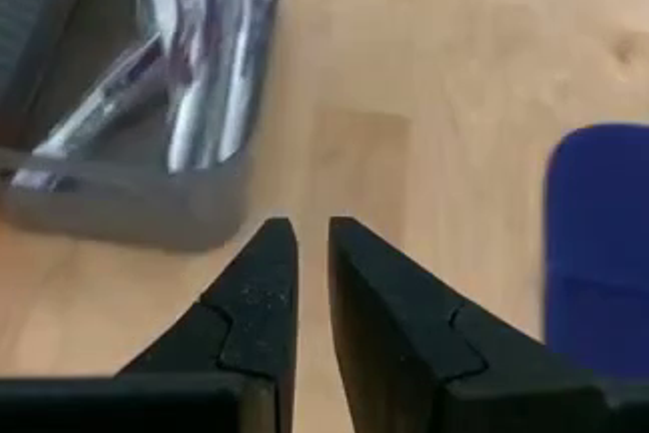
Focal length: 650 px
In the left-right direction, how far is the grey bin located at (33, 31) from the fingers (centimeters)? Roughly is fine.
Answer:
For the grey bin located at (33, 31): 12cm to the left.
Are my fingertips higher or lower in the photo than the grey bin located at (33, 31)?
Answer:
In the photo, the fingertips appear lower than the grey bin located at (33, 31).
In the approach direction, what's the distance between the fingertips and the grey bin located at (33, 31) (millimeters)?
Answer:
About 245mm along the axis.
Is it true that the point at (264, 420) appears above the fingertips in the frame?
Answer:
No.
